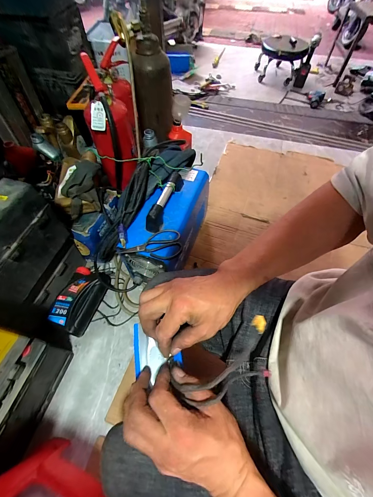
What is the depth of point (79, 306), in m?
0.713
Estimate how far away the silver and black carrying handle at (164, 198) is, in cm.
65.2
